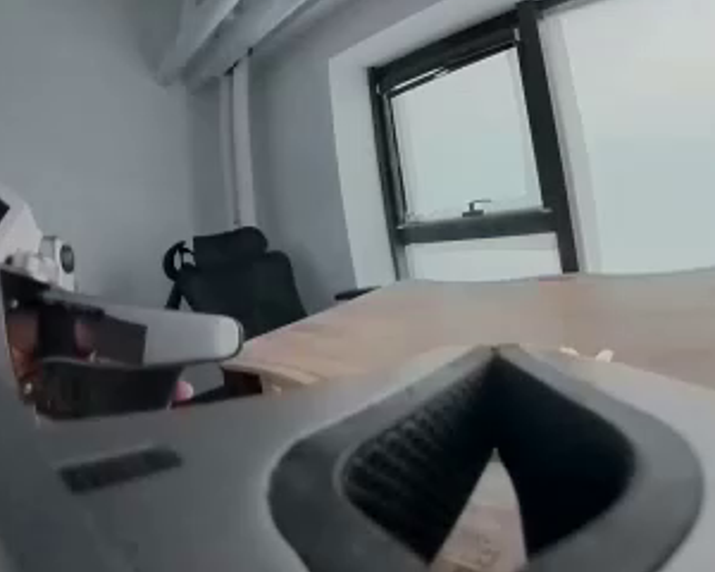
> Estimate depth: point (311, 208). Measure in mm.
1885 mm
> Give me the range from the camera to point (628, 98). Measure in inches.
35.8 in
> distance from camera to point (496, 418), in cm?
10.9 cm
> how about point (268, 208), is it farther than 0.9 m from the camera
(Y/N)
Y
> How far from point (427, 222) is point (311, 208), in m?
0.603 m
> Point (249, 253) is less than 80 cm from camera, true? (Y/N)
N
